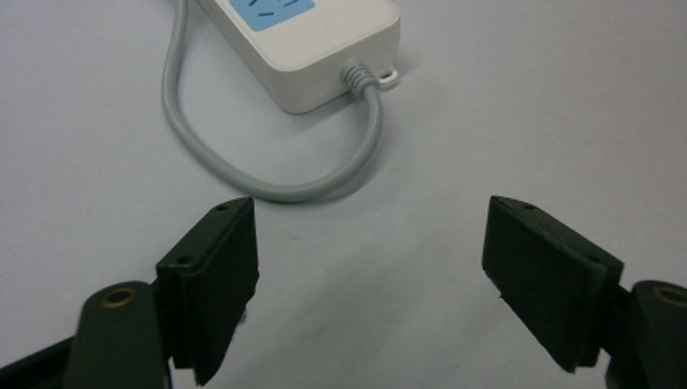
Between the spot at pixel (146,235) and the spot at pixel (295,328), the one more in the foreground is the spot at pixel (295,328).
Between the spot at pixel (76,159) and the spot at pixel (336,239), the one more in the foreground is the spot at pixel (336,239).
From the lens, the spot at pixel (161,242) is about 14.6 centimeters away.
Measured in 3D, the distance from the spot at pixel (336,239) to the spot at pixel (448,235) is 4.5 centimeters.
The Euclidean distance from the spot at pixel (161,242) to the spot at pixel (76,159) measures 7.0 centimeters.
